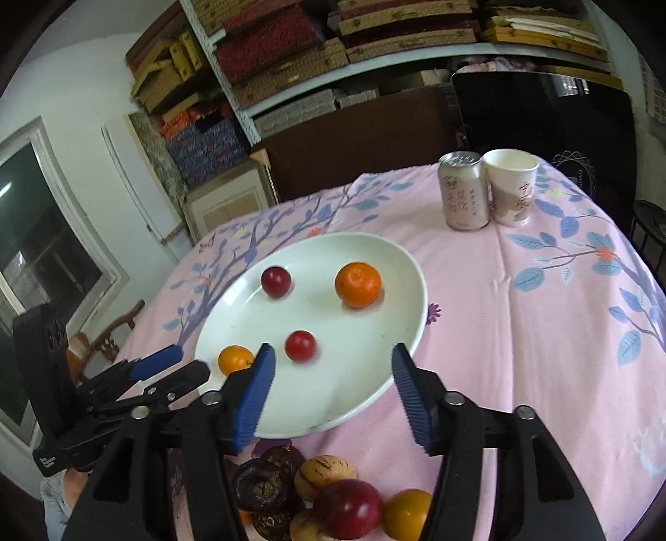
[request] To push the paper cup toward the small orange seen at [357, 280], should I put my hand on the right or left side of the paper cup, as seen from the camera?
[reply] Right.
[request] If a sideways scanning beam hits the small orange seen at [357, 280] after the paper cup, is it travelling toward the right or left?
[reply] Left.
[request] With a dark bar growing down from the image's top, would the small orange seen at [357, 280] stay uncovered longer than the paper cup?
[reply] Yes.
